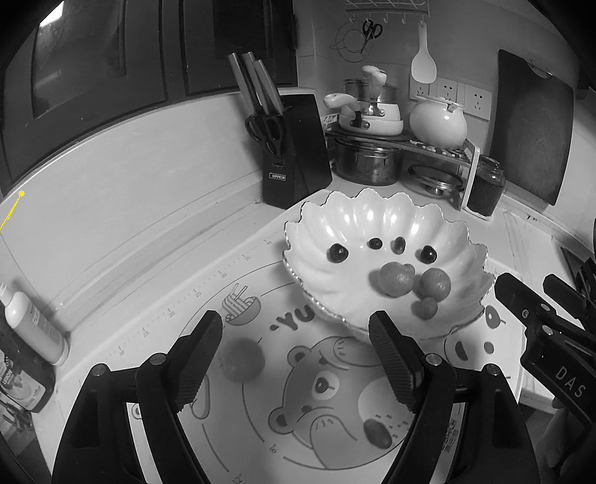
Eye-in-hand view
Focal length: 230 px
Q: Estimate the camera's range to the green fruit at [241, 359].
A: 19.1 cm.
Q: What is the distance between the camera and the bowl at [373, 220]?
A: 37.5 cm.
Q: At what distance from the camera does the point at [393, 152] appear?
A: 49.7 cm.
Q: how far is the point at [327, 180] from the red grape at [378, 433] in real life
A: 51.5 cm.
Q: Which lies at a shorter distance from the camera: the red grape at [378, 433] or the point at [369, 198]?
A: The red grape at [378, 433].
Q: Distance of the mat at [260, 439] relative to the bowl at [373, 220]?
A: 35.7 cm.
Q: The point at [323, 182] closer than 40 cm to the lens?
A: No.
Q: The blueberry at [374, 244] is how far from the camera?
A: 34.6 cm.
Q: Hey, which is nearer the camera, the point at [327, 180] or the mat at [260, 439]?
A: The mat at [260, 439].
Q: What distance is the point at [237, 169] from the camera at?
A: 45.8 cm.
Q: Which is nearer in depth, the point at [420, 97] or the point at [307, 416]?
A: The point at [307, 416].
